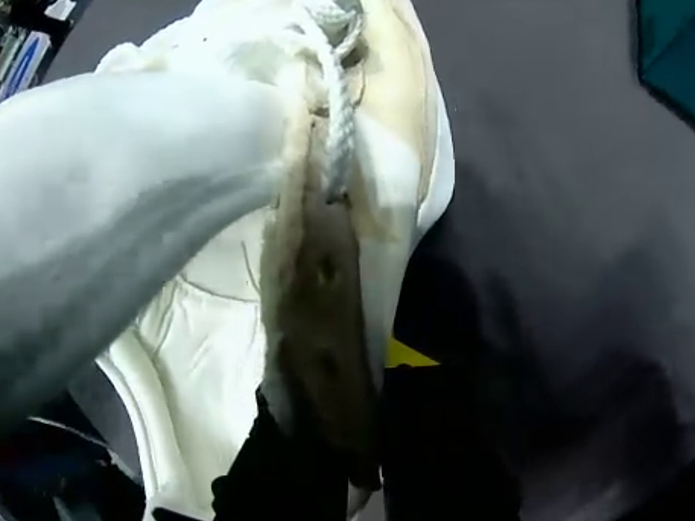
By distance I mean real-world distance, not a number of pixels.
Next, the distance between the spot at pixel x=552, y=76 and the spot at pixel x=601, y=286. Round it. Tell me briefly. Around 17 centimeters.
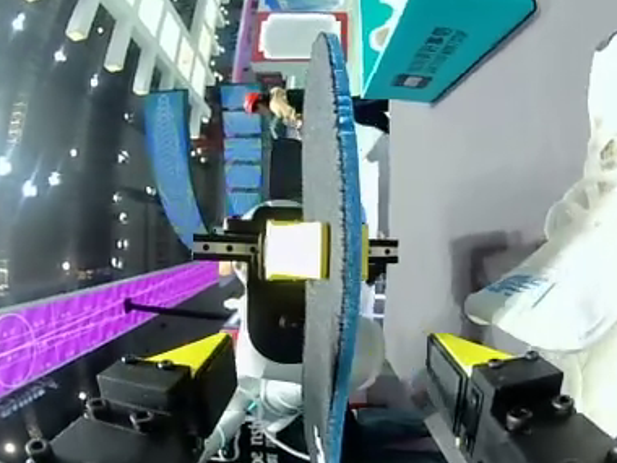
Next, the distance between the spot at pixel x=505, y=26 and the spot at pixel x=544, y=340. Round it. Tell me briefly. Around 37 centimeters.
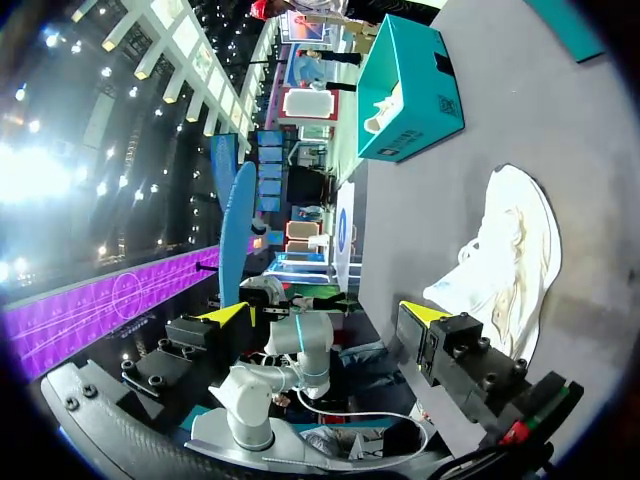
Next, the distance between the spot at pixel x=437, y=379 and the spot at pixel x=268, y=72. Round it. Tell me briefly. Around 1005 centimeters.
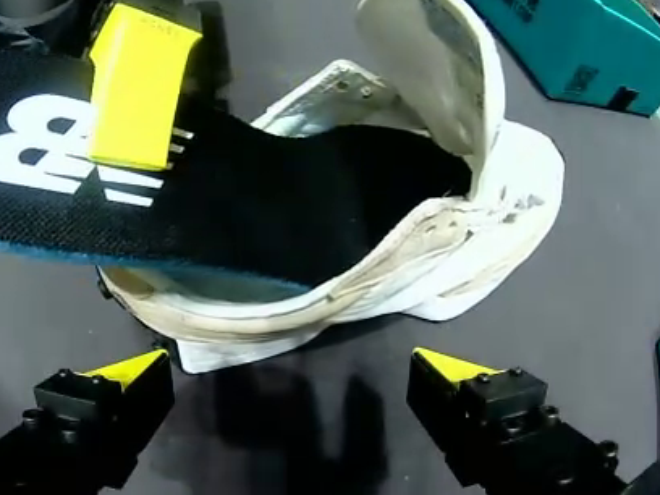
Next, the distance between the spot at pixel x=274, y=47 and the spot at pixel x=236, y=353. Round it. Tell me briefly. Around 29 centimeters.
